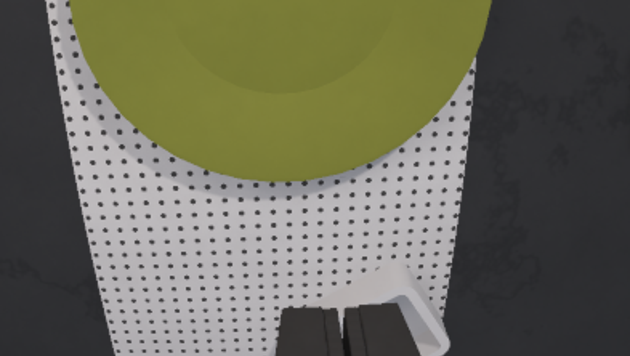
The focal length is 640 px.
the spot at (483,20) camera range (cm) ... 31.3
distance from camera to the spot at (207,125) (cm) ... 33.6
the spot at (294,263) observed depth (cm) ... 40.2
range to the spot at (494,279) (cm) ... 42.4
depth of the spot at (492,313) (cm) ... 44.0
measured depth of the spot at (294,40) (cm) ... 32.7
depth reading for the spot at (321,217) (cm) ... 38.6
the spot at (494,279) distance from the spot at (492,313) (cm) ... 3.2
